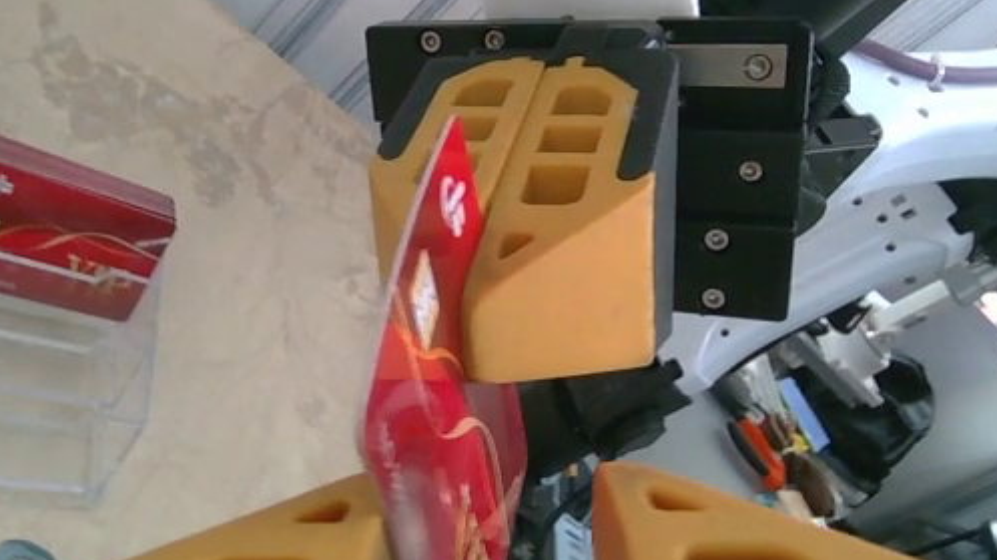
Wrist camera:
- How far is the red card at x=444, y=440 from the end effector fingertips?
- 9 mm
